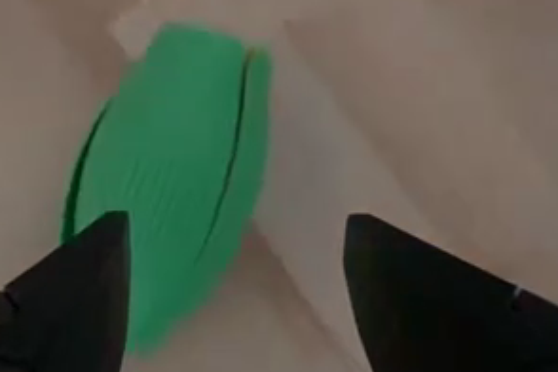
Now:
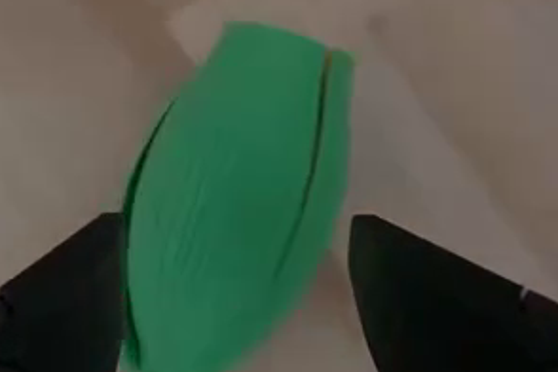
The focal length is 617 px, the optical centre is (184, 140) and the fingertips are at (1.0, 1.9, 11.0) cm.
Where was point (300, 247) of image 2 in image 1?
[222, 228]
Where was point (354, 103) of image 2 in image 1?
[273, 96]
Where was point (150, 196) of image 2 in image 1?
[93, 185]
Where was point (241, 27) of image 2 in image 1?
[175, 28]
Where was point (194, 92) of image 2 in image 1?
[135, 82]
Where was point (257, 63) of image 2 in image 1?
[191, 58]
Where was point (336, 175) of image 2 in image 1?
[255, 162]
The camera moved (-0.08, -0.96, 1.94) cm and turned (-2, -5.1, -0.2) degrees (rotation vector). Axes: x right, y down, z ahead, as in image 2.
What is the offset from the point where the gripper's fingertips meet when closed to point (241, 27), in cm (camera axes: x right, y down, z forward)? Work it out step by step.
In image 1: (175, 28)
Lens distortion: small
Corrected for the turn = (175, 28) rotated by (2, 5.1, 0.2) degrees = (231, 5)
Disparity in y = 5 - 27 = -22 px
Pixels from centre = 5 - 140 = -135 px
Depth = (focal length · move down - pixels from centre · move ahead) / disparity = (617 · (-0.96) - (-135) · 1.94) / (-22) = (-592.32 - (-261.9)) / (-22) = -330.42 / (-22) = 15.0 cm
Right of the camera = (x - centre x) · depth / focal length = (241 - 184) · 15.0 / 617 = 1.4 cm
Down from the camera = (y - centre y) · depth / focal length = (27 - 140) · 15.0 / 617 = -2.7 cm
From the fingertips = (right, down, depth) - fingertips = (1.4, -2.7, 15.0) - (1.0, 1.9, 11.0) = (0.4, -4.6, 4.0) cm
Between the fingers? no
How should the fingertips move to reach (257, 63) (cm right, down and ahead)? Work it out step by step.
In image 1: (191, 58)
Lens distortion: small
Corrected for the turn = (191, 58) rotated by (2, 5.1, 0.2) degrees = (247, 36)
Disparity in y = 36 - 63 = -27 px
Pixels from centre = 36 - 140 = -104 px
Depth = (focal length · move down - pixels from centre · move ahead) / disparity = (617 · (-0.96) - (-104) · 1.94) / (-27) = (-592.32 - (-201.76)) / (-27) = -390.56 / (-27) = 14.5 cm
Right of the camera = (x - centre x) · depth / focal length = (257 - 184) · 14.5 / 617 = 1.7 cm
Down from the camera = (y - centre y) · depth / focal length = (63 - 140) · 14.5 / 617 = -1.8 cm
From the fingertips = (right, down, depth) - fingertips = (1.7, -1.8, 14.5) - (1.0, 1.9, 11.0) = (0.7, -3.7, 3.5) cm
Between the fingers? no
